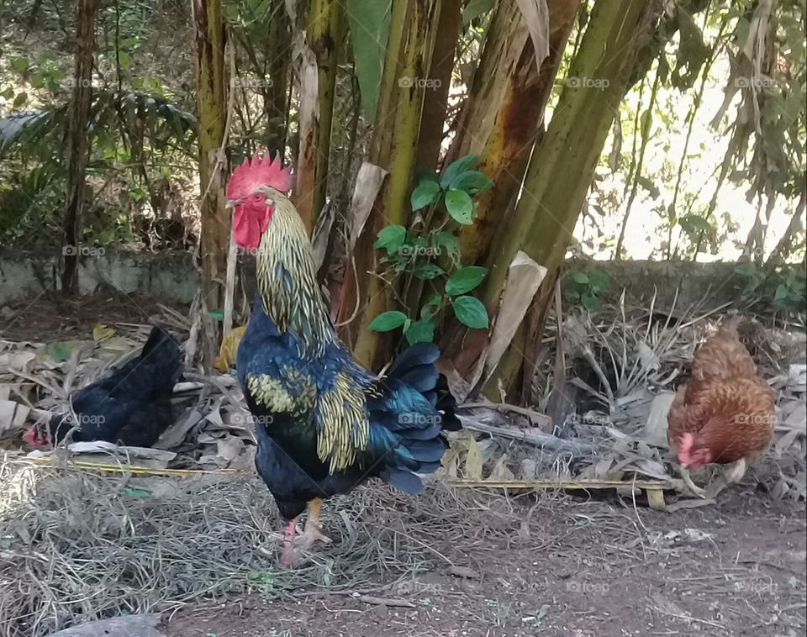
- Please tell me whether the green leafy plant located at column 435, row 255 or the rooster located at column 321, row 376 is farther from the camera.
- The green leafy plant
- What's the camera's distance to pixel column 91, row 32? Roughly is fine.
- 198 centimetres
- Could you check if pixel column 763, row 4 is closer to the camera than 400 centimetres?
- Yes
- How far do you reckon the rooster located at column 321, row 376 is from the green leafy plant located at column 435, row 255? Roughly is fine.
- 40 centimetres
